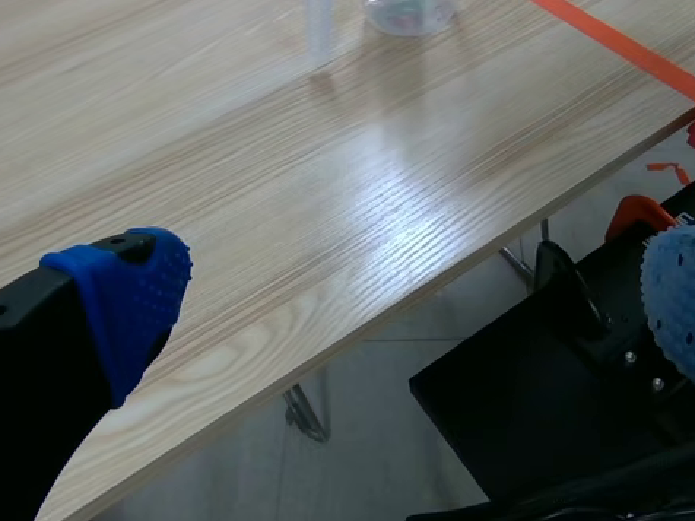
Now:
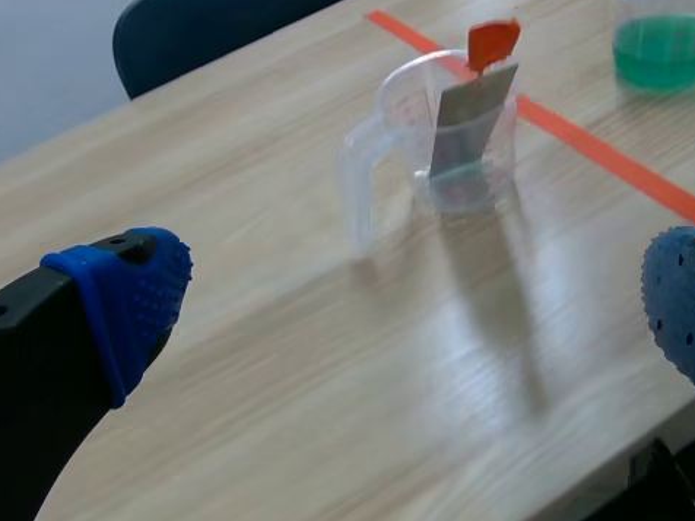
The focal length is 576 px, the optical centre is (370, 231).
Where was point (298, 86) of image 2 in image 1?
out of view
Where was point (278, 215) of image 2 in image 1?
[234, 38]
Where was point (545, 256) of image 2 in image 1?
[483, 70]
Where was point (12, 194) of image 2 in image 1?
out of view
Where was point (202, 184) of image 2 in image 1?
[151, 12]
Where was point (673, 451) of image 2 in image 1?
[575, 260]
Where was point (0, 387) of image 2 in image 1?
on the gripper
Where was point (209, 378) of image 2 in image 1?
[181, 171]
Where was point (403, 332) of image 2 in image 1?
[361, 129]
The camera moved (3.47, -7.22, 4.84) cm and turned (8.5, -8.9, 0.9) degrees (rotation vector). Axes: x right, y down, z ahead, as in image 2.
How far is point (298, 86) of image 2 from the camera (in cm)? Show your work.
In image 1: out of view, so can't triangulate
Depth by eye ≈ 58.4 cm
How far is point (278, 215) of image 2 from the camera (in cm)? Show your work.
In image 1: (234, 38)
Lens distortion: small
Without the rotation = (234, 38) rotated by (-8.5, 8.9, -0.9) degrees = (327, 134)
Shift in y = 134 - 215 = -81 px
Pixels from centre = 134 - 231 = -97 px
Depth = (focal length · move down - pixels from centre · move ahead) / shift = (576 · (-7.22) - (-97) · 4.84) / (-81) = (-4158.72 - (-469.48)) / (-81) = -3689.24 / (-81) = 45.5 cm
